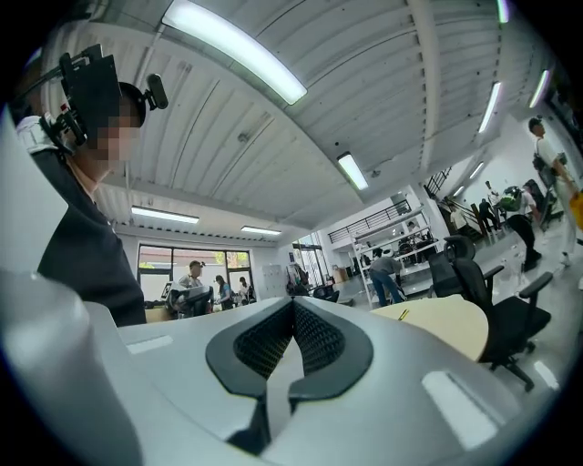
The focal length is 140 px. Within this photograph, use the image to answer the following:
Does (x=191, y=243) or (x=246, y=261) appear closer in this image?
(x=191, y=243)

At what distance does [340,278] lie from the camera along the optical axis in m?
6.60

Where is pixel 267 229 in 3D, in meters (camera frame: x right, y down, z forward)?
(-0.655, -0.010, 3.454)

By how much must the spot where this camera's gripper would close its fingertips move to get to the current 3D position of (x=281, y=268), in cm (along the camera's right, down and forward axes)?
(-44.5, 138.0, 494.0)

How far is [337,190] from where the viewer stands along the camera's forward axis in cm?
304.5

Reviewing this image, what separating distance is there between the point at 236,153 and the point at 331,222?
11.416ft

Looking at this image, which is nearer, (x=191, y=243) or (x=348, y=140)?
(x=348, y=140)

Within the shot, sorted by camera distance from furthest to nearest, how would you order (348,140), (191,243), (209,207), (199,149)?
(191,243) → (209,207) → (348,140) → (199,149)

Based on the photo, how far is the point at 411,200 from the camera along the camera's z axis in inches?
256.56

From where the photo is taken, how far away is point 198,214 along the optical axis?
8.660 feet

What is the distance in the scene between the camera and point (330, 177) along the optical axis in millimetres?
2554

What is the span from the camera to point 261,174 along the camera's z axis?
209.6cm

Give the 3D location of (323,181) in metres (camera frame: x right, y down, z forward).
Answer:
(0.622, -0.982, 2.634)

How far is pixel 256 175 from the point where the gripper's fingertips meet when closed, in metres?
2.27

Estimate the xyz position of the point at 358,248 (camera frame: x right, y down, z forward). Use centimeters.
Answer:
(166.1, 45.3, 326.2)

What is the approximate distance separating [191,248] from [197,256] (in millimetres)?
276

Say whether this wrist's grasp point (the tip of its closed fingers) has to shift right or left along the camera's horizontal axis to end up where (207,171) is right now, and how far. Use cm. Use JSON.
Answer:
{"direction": "left", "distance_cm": 125.2}

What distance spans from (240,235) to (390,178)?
15.362 feet

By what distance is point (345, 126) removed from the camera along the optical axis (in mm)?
1521

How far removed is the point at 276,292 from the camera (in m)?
4.45

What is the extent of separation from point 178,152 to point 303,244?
5489 mm

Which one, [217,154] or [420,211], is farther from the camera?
[420,211]

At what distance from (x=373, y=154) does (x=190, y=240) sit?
4795mm

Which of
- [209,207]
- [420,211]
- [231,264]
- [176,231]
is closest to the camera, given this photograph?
[209,207]

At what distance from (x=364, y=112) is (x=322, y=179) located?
1.39m

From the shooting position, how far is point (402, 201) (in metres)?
7.23

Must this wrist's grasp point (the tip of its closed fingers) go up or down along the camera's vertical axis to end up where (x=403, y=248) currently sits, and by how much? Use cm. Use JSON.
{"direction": "down", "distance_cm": 38.5}
